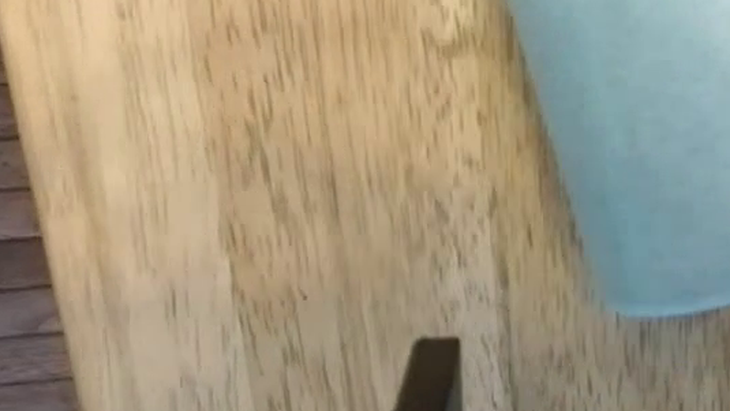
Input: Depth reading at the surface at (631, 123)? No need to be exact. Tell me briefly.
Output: About 19 centimetres from the camera.
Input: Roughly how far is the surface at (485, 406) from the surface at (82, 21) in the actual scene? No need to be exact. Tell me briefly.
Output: 13 centimetres
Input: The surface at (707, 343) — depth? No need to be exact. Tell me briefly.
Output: About 25 centimetres from the camera.
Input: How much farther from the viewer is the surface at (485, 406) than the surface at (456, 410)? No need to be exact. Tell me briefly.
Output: My estimate is 12 centimetres.
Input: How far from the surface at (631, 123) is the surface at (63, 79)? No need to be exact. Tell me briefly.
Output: That's roughly 13 centimetres.
